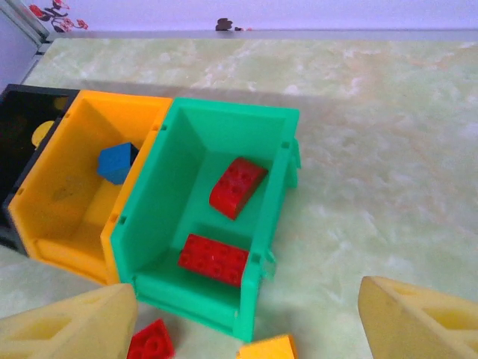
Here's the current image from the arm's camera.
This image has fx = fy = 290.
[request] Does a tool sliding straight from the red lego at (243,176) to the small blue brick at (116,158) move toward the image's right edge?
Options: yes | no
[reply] no
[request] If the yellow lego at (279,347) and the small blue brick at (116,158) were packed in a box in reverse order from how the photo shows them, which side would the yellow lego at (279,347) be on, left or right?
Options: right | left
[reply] left
